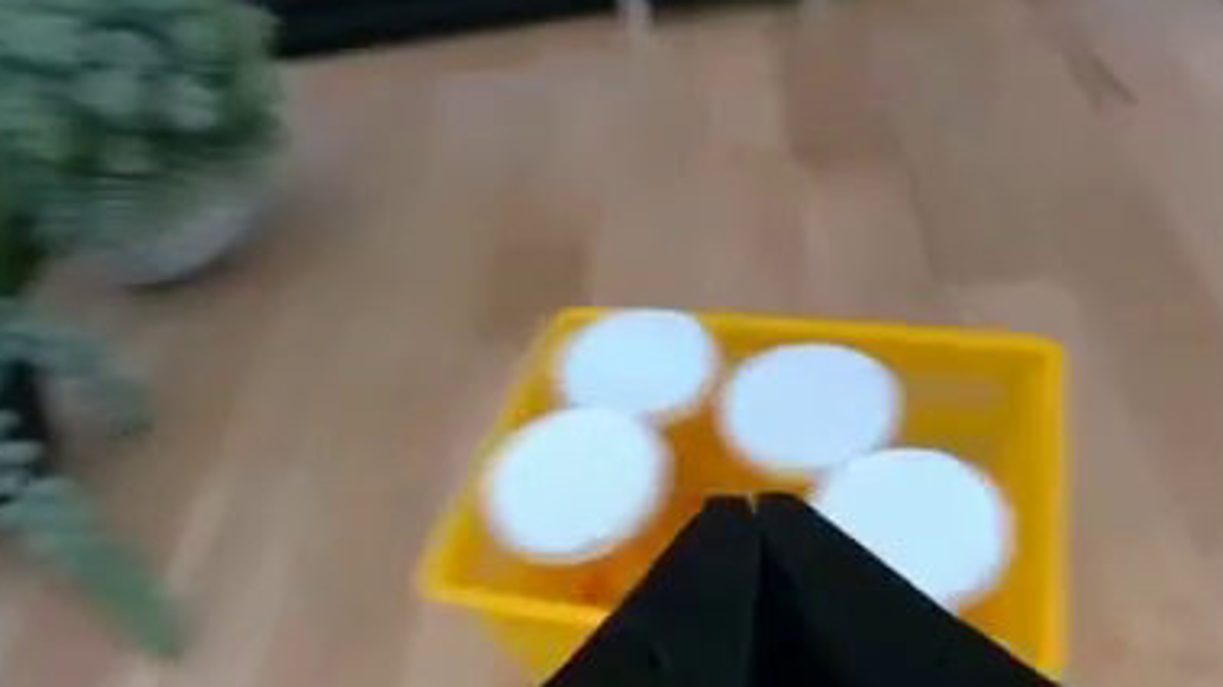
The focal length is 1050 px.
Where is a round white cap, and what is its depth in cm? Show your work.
Position in the image: (811, 398)
Edge pixels: (721, 411), (898, 411)
Apparent size = 898 - 721 = 177 px
Physical size ≈ 4.5 cm
Distance from the camera = focal length · physical size / apparent size = 1050 · 4.5 / 177 = 26.7 cm
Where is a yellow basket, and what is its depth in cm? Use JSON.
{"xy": [982, 378], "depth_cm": 29.8}
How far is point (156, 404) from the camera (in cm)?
42.1
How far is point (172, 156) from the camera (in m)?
0.428
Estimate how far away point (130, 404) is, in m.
0.405
